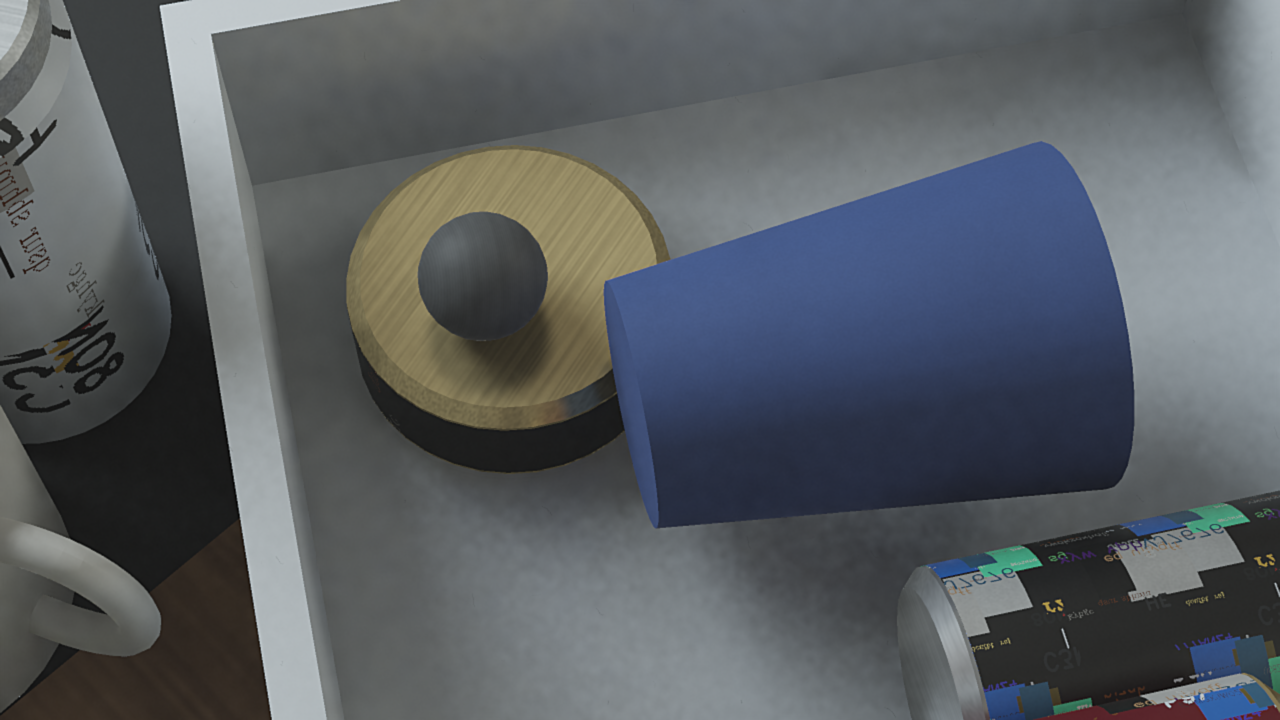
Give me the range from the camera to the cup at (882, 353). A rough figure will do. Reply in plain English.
The cup at (882, 353) is at a depth of 50 cm.
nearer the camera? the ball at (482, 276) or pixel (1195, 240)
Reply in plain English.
Comparing the ball at (482, 276) with pixel (1195, 240), the nearer to the camera is the ball at (482, 276).
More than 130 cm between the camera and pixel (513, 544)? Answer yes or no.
no
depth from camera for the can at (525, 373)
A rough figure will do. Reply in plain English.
The distance between the lens and the can at (525, 373) is 56 cm.
